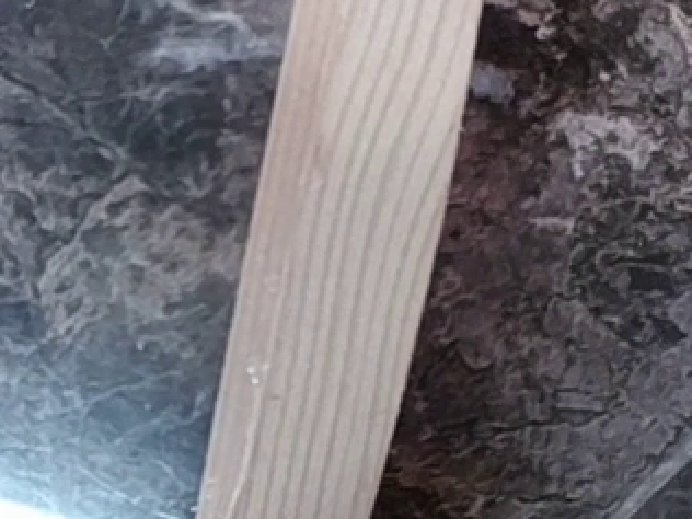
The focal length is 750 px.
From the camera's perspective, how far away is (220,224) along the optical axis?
0.096m

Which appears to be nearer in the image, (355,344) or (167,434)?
(355,344)

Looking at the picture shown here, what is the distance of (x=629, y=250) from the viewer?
97mm

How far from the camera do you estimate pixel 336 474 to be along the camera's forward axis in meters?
0.079

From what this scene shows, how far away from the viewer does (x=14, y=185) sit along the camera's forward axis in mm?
96

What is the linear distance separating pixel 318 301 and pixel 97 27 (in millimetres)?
49

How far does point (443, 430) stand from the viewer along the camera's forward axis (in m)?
0.099

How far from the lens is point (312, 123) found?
0.252 feet

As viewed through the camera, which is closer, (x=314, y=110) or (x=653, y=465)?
(x=314, y=110)

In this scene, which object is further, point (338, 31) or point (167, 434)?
point (167, 434)

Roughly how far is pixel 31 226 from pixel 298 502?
0.052m

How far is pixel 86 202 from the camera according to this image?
96mm

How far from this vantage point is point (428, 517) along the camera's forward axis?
101mm

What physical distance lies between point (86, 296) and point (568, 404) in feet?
0.221

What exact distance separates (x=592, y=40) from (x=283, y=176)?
0.048m

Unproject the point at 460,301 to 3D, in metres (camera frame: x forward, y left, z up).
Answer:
(0.098, -0.015, -0.005)

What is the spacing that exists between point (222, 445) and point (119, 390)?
0.081ft

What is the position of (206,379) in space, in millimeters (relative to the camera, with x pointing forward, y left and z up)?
(98, 18, -16)

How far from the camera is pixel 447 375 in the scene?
9.9cm

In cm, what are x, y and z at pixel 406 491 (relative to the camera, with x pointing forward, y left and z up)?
(10.0, -0.9, -3.2)
